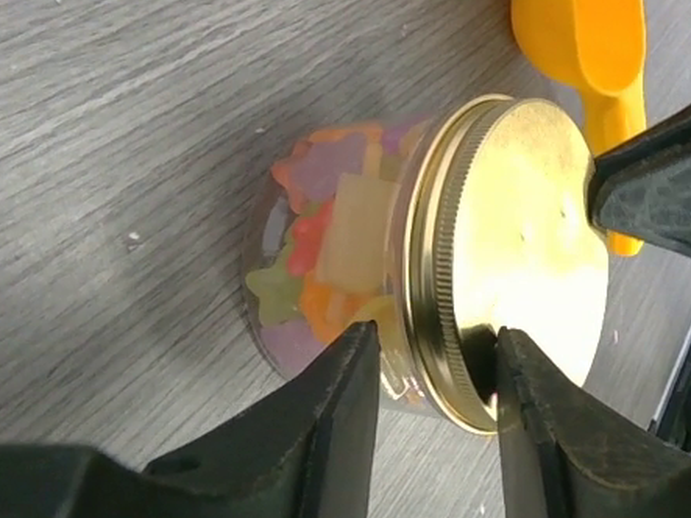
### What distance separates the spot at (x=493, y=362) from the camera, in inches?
5.5 in

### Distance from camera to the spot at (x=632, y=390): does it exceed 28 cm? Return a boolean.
True

